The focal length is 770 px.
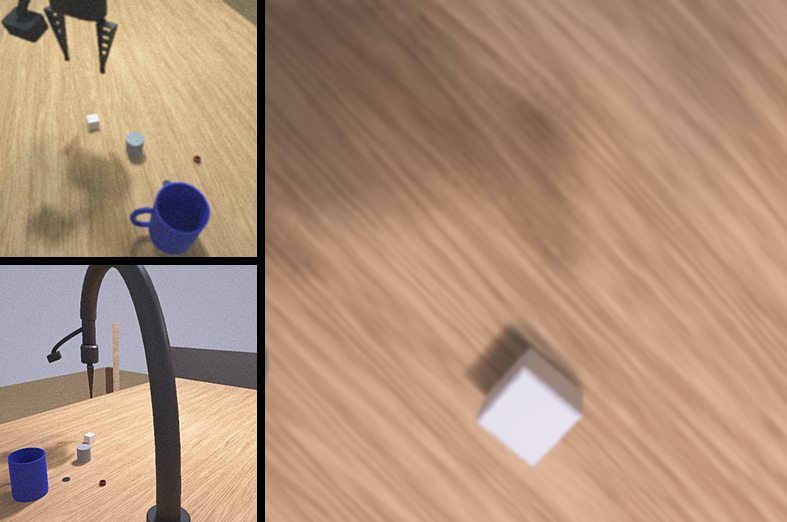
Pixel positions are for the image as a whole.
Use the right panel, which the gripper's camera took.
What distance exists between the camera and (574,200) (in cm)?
27.5

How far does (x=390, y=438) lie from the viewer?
297 millimetres

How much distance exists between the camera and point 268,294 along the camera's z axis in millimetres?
291

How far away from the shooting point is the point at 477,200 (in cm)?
27.8
